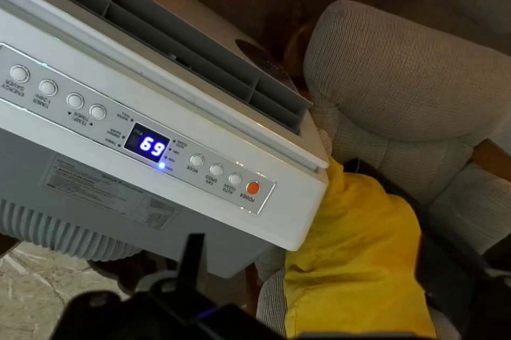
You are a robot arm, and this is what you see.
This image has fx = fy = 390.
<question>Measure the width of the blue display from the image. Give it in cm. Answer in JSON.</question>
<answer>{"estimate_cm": 3.9}</answer>
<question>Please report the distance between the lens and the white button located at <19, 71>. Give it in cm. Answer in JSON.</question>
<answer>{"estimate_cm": 36.4}</answer>
